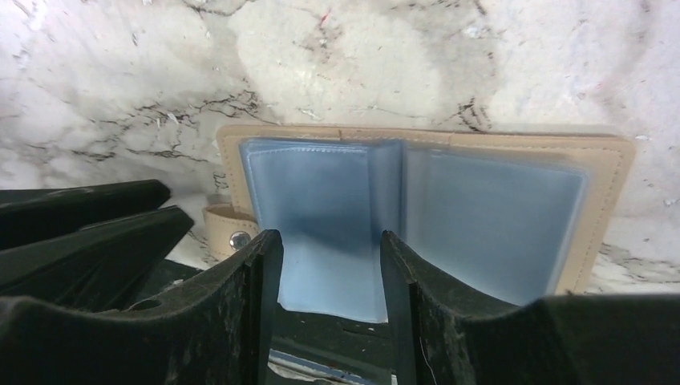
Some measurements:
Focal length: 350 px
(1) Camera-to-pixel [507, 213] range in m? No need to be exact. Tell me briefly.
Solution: Approximately 0.14 meters.
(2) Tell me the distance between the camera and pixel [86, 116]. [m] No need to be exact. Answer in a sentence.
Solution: It's roughly 0.18 meters from the lens.
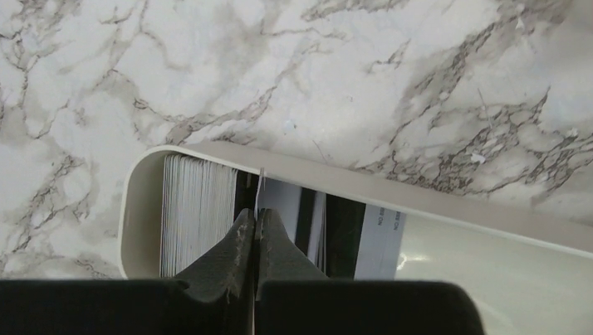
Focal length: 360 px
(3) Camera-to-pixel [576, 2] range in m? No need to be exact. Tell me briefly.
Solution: Approximately 0.22 meters.
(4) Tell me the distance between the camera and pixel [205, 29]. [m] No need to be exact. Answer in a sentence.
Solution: It's roughly 0.27 meters from the lens.
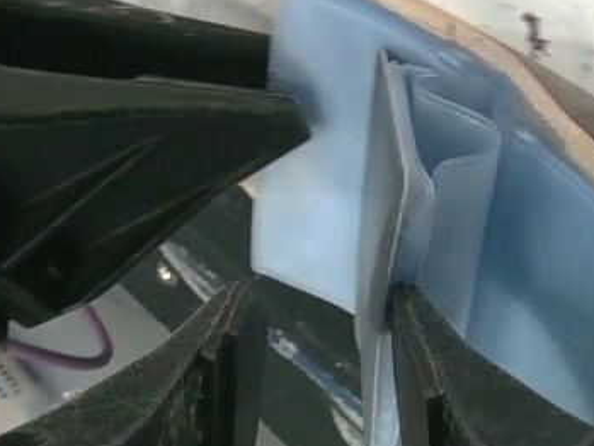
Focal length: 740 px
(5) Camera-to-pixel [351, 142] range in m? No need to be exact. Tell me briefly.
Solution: Approximately 0.19 meters.
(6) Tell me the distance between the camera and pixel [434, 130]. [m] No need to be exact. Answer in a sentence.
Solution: It's roughly 0.15 meters from the lens.
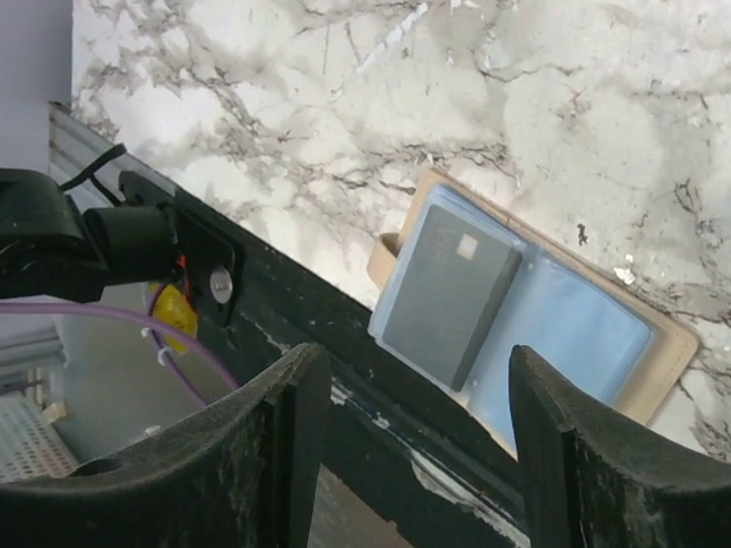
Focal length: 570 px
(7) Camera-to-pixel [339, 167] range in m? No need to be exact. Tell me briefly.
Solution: Approximately 0.35 meters.
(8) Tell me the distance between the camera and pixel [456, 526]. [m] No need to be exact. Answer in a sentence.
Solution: It's roughly 0.32 meters from the lens.
